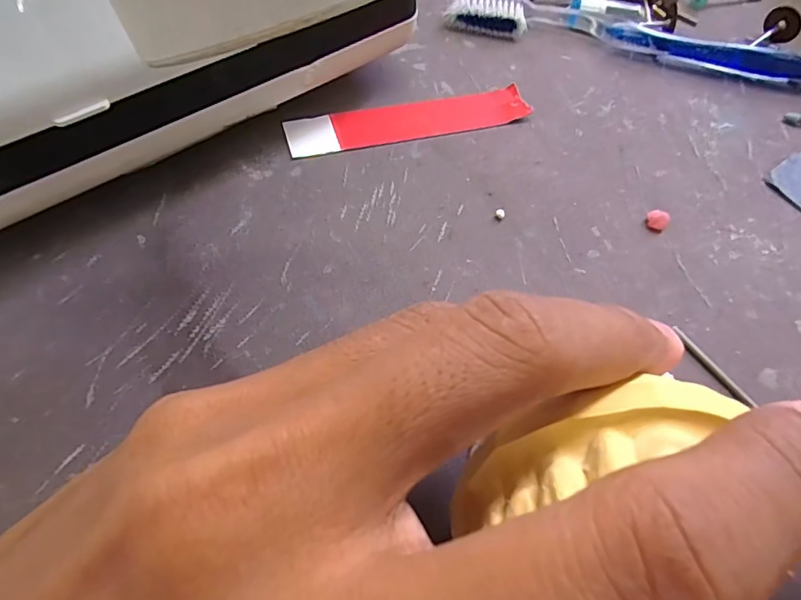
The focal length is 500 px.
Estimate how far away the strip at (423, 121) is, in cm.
20.4
